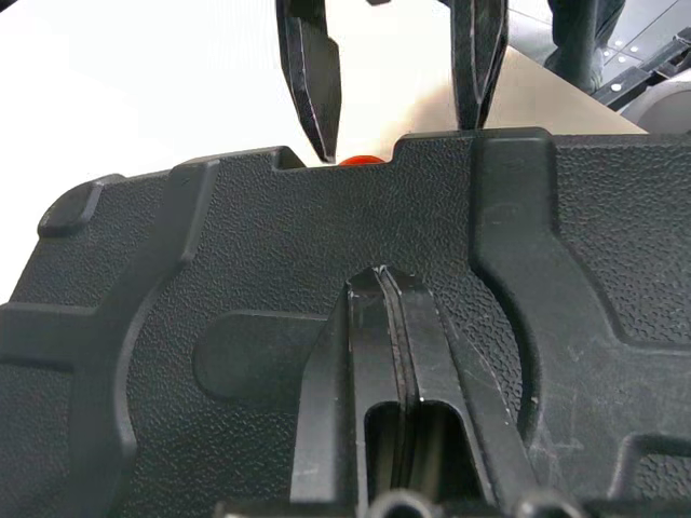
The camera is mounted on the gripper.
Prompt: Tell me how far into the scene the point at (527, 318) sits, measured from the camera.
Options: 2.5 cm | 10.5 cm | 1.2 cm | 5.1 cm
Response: 10.5 cm

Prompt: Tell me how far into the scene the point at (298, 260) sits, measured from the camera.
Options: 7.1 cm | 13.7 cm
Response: 13.7 cm

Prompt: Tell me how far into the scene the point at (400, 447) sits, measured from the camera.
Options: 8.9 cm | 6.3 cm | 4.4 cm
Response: 6.3 cm

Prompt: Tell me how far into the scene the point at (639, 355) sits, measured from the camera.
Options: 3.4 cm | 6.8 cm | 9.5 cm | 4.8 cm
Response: 9.5 cm

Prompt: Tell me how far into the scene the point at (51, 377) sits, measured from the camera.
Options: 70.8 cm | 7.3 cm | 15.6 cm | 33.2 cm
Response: 15.6 cm

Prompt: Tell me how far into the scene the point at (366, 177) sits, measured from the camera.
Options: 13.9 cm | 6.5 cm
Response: 13.9 cm

